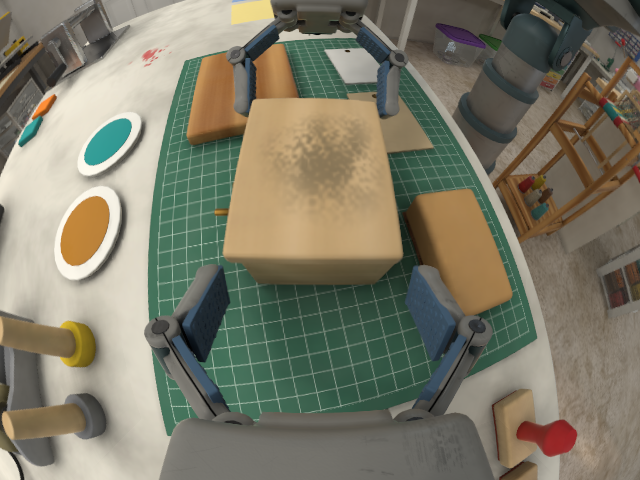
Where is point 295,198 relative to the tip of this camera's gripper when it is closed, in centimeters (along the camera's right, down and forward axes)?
(-1.1, -4.4, -0.6)

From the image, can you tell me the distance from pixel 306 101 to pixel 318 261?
0.108 metres

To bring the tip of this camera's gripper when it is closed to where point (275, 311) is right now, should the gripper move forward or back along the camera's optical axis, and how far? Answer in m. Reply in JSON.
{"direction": "forward", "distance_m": 0.033}

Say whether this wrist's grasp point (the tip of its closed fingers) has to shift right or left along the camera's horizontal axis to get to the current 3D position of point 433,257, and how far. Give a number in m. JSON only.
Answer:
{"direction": "right", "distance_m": 0.075}

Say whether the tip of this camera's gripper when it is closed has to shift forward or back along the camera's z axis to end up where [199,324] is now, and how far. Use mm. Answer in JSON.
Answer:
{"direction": "back", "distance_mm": 39}

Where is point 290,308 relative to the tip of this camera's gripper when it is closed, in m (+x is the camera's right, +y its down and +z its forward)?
(-0.019, 0.022, 0.034)

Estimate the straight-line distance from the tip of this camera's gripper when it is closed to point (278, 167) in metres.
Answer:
0.065

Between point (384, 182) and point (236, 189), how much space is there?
3.04 inches

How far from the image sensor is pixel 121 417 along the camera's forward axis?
0.128 metres

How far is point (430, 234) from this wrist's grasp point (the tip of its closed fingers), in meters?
0.083

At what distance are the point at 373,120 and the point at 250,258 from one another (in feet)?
0.369

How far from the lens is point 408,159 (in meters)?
0.222

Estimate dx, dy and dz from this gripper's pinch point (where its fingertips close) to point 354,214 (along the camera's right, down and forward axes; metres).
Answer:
(0.017, -0.036, -0.008)

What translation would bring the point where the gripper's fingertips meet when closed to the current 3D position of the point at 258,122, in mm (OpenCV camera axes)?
(-37, -96, 15)

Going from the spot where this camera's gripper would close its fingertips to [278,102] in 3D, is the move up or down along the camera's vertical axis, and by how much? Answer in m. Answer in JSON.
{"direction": "up", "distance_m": 0.114}

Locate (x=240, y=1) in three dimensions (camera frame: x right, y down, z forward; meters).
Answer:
(-0.181, -0.544, 0.410)

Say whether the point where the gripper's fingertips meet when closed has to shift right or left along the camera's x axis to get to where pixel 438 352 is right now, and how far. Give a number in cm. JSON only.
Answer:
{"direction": "right", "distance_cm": 5.1}

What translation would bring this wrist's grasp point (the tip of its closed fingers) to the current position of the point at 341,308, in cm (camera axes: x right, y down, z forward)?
(1.5, 2.2, 3.5)

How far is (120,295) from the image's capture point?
0.166 meters

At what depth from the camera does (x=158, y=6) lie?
118.9cm
